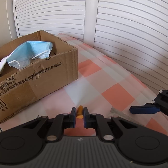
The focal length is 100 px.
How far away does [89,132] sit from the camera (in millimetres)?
142

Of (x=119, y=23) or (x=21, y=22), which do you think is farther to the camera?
(x=21, y=22)

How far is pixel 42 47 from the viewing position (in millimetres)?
215

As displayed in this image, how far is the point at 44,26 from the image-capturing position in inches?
19.37

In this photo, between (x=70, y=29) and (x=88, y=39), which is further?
(x=70, y=29)

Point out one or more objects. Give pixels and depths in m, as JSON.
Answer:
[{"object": "small orange earplug", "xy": [80, 111], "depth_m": 0.150}, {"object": "cardboard box", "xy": [32, 82], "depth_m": 0.138}, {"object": "checked sheet", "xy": [117, 95], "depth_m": 0.194}]

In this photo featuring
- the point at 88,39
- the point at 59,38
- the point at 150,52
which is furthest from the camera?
the point at 88,39

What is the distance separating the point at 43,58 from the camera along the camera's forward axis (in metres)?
0.227

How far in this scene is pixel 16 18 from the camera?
0.541m

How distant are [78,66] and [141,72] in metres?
0.266

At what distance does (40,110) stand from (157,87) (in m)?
0.442

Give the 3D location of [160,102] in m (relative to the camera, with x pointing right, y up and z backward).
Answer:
(0.128, -0.029, -0.119)

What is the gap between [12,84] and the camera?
4.47 inches

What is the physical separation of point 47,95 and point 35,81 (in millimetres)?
55

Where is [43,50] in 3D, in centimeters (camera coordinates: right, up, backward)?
(-10.1, 8.7, -21.8)

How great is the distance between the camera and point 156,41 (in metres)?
0.237

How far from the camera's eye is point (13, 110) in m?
0.139

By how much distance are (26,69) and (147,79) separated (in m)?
0.418
